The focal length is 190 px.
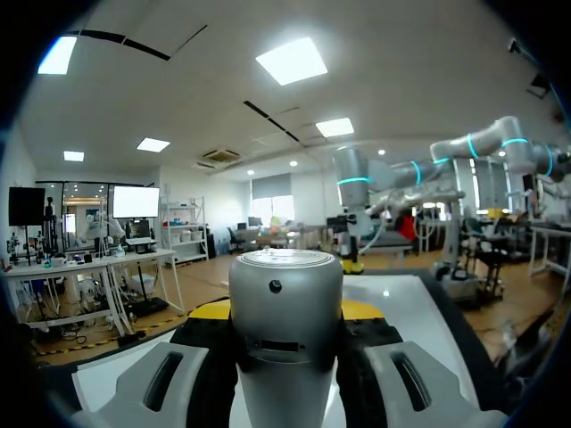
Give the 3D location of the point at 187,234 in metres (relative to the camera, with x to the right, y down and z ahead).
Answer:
(-2.596, 0.344, 4.312)

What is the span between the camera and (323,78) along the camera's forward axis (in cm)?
177.5

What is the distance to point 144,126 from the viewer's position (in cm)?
207.7

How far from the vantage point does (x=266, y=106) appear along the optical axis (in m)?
2.354

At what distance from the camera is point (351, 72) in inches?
63.63

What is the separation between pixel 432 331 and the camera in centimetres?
26.1

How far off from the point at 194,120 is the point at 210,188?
317.1cm

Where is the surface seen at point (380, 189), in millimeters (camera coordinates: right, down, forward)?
(302, -104, 574)

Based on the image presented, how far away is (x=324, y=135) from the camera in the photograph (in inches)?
132.97

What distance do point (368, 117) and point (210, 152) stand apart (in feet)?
11.016

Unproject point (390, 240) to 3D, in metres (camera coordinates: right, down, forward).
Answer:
(0.984, 0.194, 1.665)

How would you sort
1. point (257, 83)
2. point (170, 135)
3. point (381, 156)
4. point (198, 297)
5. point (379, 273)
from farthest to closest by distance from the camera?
point (381, 156) > point (170, 135) > point (198, 297) > point (257, 83) > point (379, 273)

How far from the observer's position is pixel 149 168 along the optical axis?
158.57 inches

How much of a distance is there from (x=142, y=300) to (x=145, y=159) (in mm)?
3298

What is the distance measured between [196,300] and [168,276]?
4.800ft

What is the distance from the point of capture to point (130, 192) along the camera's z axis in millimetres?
1545

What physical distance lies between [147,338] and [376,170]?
78.8cm

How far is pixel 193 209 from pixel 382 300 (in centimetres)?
537.9

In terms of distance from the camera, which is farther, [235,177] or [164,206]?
[235,177]

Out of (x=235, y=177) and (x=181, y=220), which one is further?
(x=235, y=177)

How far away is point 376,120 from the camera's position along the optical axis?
274.9cm

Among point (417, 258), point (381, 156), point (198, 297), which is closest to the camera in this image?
point (198, 297)

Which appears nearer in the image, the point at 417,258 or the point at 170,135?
the point at 170,135
